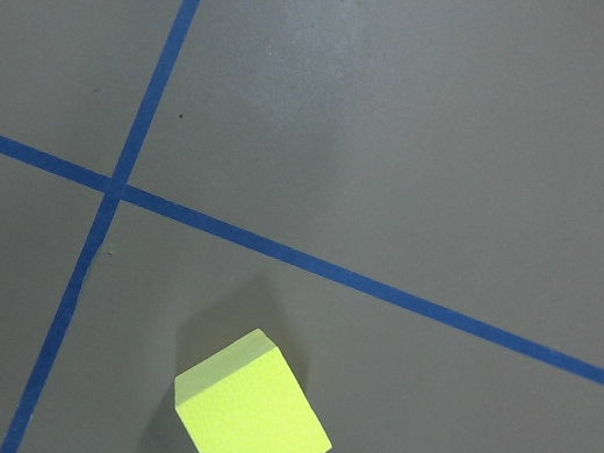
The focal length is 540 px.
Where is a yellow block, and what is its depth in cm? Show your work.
Location: (253, 428)
Edge pixels: (196, 447), (300, 388)
Size in pixels = √((300 - 196)² + (447 - 388)²) = 120 px
Real size ≈ 5.7 cm
Depth = focal length · real size / size in pixels = 540 · 5.7 / 120 = 25.6 cm
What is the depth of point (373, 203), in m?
0.331
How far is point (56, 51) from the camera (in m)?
0.316
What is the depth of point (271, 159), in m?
0.326
